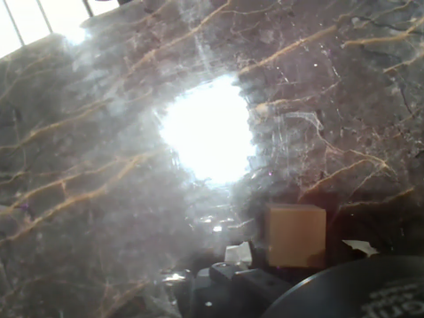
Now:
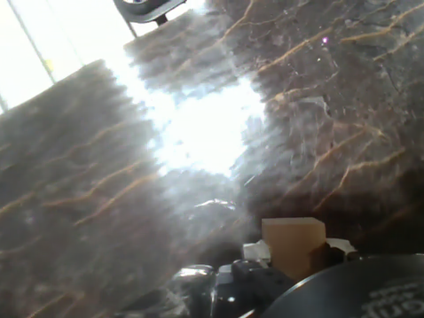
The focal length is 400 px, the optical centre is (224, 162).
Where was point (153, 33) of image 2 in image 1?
[113, 13]
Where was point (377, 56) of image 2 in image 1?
[389, 66]
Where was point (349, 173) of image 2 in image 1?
[341, 212]
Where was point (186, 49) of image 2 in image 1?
[152, 37]
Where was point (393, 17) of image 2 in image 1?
[413, 19]
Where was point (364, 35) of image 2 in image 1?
[374, 40]
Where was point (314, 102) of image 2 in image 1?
[305, 118]
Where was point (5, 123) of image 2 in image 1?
out of view
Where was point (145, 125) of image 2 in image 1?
[92, 127]
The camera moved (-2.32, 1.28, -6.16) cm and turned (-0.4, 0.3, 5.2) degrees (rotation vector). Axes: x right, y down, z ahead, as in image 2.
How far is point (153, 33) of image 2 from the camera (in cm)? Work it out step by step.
In image 1: (113, 13)
Lens distortion: small
With the camera's turn undone = (113, 13) rotated by (0.4, -0.3, -5.2) degrees = (97, 20)
Disparity in x = 97 - 153 = -56 px
Pixels from centre = 97 - 224 = -127 px
Depth = (focal length · move right - pixels from centre · move ahead) / disparity = (400 · (-2.32) - (-127) · (-6.16)) / (-56) = (-928 - 782.32) / (-56) = -1710.32 / (-56) = 30.5 cm
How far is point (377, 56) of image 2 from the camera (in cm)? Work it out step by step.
In image 1: (389, 66)
Lens distortion: small
With the camera's turn undone = (389, 66) rotated by (0.4, -0.3, -5.2) degrees = (377, 49)
Disparity in y = 49 - 56 = -7 px, too small to triangulate
Depth by eye ≈ 30.0 cm
